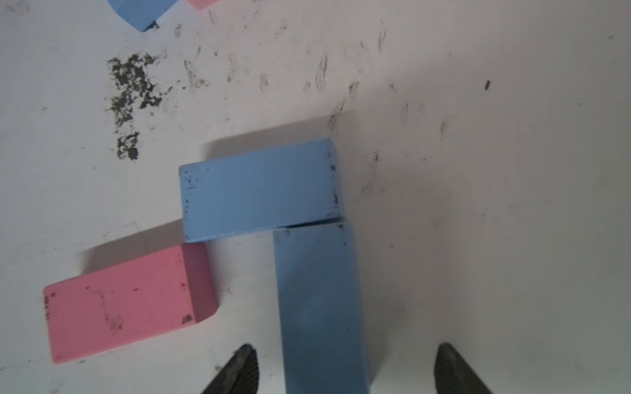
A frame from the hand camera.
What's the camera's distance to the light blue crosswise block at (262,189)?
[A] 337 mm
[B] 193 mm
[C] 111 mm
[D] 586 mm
[C]
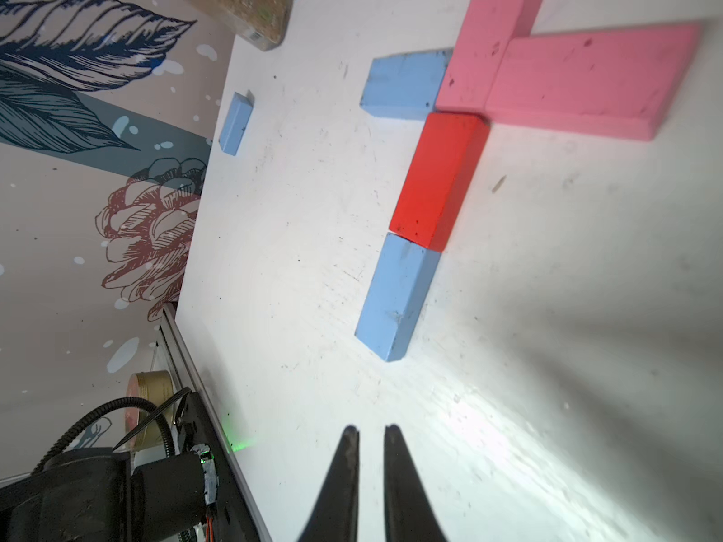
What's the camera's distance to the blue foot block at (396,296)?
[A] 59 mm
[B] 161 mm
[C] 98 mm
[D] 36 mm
[B]
